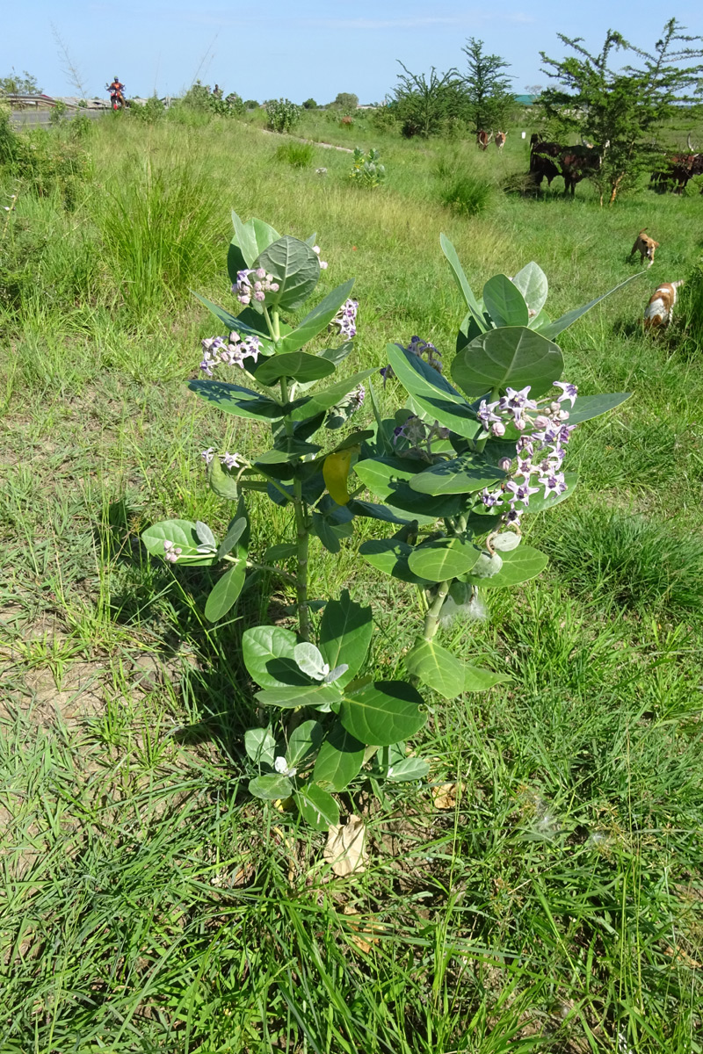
[request] If you measured from the camera, how much farther would the spot at pixel [501, 653] be than the calotropis gigantea plant at [416, 492]?
[reply] 69cm.
[request] distance camera the flower cluster at [529, 446]
[reply] 102cm.
[request] Taking 300cm as the threshold, is the thick green stem at [301, 557] beyond it from the camera? Reply YES or NO.
[reply] NO.
[request] Can you tell how far the spot at pixel [242, 833] is from the camera?
[reply] 142cm.
[request] From where this photo was taken, how far away is the spot at pixel [1, 826]?
[reply] 140cm.
[request] Estimate the camera's range to the spot at pixel [672, 742].
[reply] 162cm.
